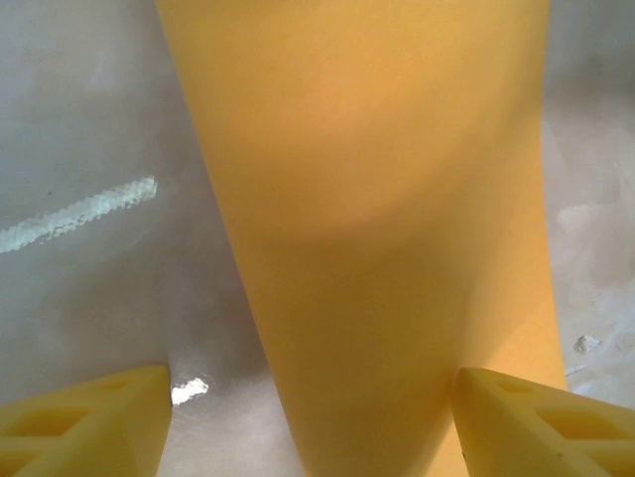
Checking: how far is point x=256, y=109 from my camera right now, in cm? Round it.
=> 8 centimetres
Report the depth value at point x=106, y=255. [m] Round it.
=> 0.08 metres
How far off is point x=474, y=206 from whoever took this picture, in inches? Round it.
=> 4 inches
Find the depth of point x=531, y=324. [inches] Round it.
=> 4 inches
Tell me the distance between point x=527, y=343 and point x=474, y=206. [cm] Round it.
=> 5 centimetres
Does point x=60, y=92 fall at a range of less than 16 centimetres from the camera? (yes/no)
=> Yes
